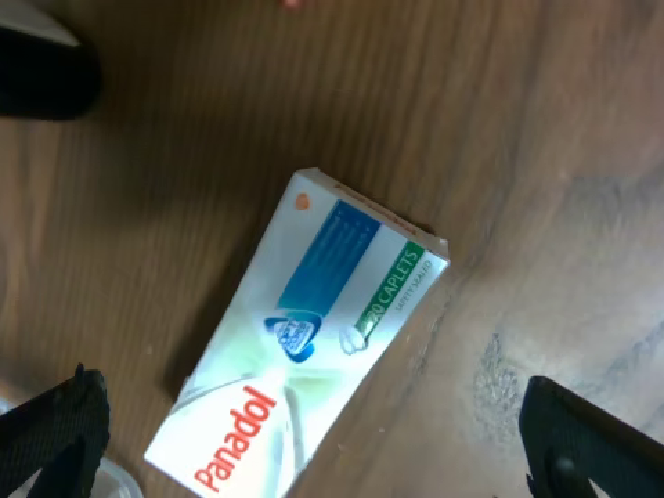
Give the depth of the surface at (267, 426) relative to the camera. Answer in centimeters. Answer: 14.6 cm.
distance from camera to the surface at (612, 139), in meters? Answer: 0.133 m.
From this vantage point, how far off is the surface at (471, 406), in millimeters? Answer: 158 mm.
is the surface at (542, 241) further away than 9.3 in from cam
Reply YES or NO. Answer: NO.
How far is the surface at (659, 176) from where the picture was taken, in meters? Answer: 0.132 m.
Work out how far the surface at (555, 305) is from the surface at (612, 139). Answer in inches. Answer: 2.1 in.
